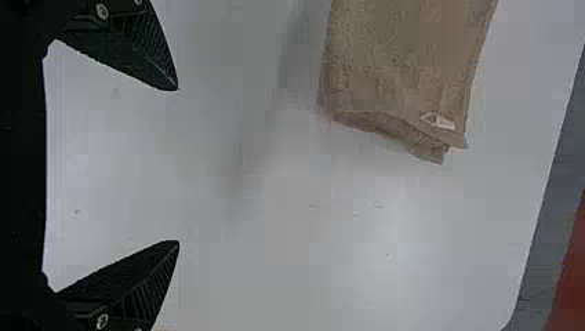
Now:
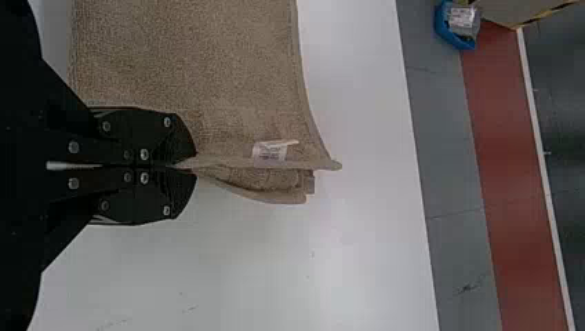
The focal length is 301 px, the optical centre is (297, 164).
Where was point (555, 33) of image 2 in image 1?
out of view
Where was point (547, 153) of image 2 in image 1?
out of view
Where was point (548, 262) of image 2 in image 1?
out of view
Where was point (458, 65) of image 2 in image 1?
out of view
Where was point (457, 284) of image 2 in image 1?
hidden
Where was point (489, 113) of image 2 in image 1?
out of view
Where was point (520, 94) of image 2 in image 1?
out of view
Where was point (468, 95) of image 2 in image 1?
out of view
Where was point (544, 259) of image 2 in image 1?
out of view
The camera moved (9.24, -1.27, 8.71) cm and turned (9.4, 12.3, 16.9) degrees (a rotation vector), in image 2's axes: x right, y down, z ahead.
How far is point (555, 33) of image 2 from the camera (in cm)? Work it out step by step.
In image 1: out of view, so can't triangulate
Estimated depth ≈ 283.9 cm
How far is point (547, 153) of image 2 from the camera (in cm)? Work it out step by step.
In image 1: out of view, so can't triangulate
Estimated depth ≈ 240.8 cm
